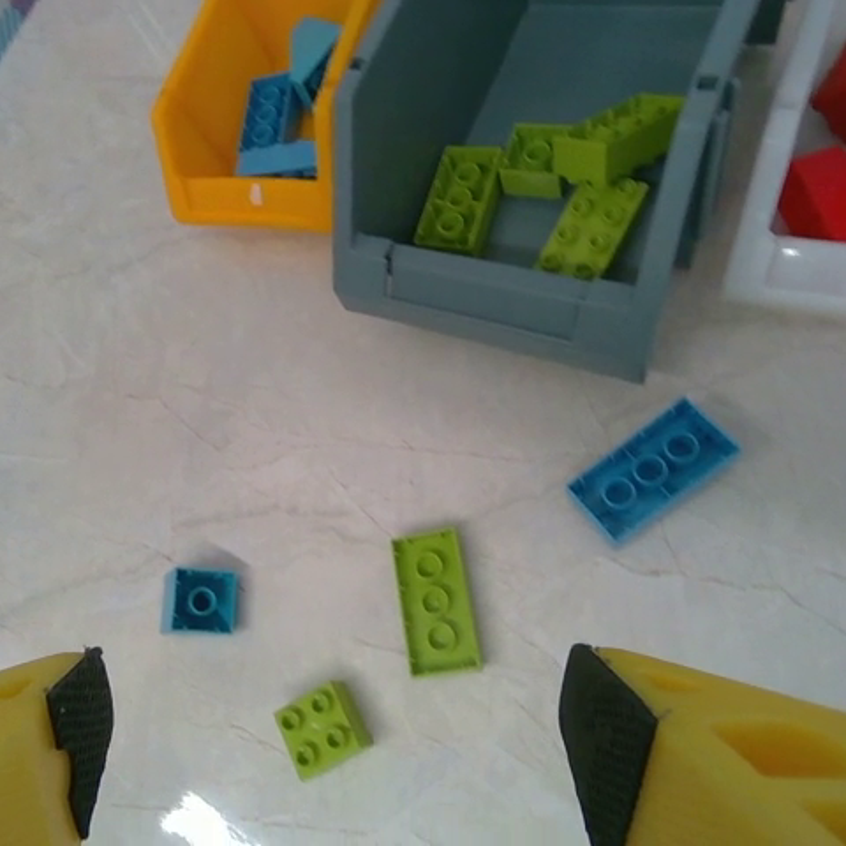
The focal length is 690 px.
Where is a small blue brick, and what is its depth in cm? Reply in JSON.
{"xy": [201, 600], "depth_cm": 35.3}
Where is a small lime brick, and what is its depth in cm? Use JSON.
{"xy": [321, 727], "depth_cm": 30.5}
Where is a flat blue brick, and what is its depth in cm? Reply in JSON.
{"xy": [653, 467], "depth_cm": 29.1}
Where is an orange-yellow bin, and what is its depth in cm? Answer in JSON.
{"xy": [230, 185], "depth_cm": 41.0}
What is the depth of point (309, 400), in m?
0.39
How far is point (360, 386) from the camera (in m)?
0.38
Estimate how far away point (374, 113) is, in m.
0.32
